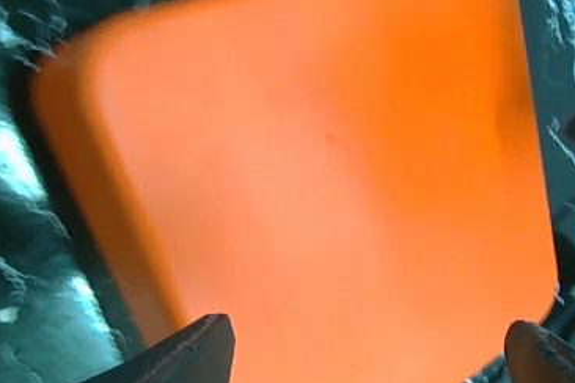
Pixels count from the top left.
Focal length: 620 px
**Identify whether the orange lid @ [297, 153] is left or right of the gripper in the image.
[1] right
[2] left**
2

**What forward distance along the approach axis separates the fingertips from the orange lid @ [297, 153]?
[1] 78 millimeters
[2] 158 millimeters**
1

